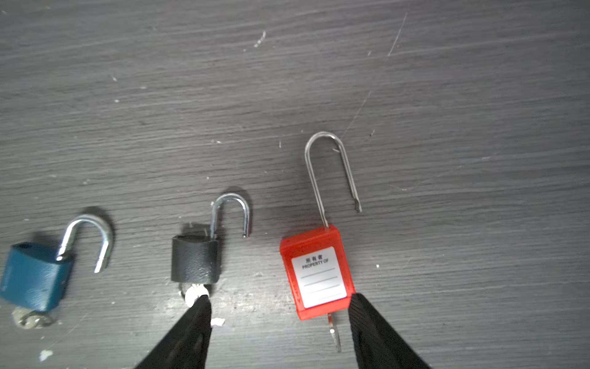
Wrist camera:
In gripper-forward terms, how far away is the red padlock at (318, 271) from the tips? I need it in centimeters. Format: JSON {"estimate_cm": 3.0}
Would the hand remain short of the black padlock at (195, 260) following a 2.4 cm forward move along its axis? Format: JSON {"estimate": true}
Is the pointing axis of your fingers within 3 cm of the black padlock at (195, 260)? Format: JSON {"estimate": false}
Follow the gripper's pointing line: does it get within 4.5 cm of the red padlock at (318, 271)? Format: JSON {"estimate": true}
